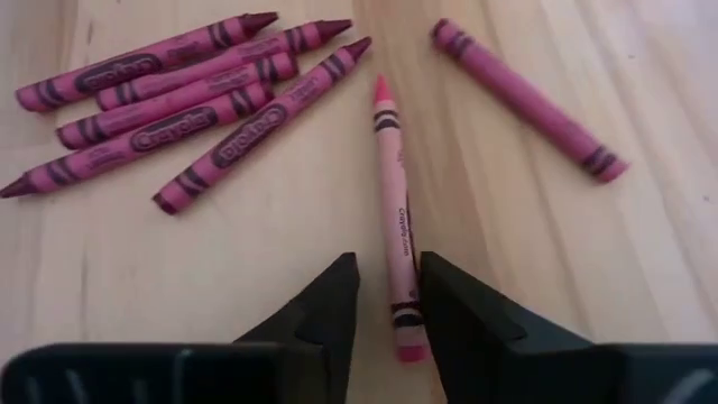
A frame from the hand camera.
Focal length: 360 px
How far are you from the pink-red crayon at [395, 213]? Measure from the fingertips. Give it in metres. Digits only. 0.018
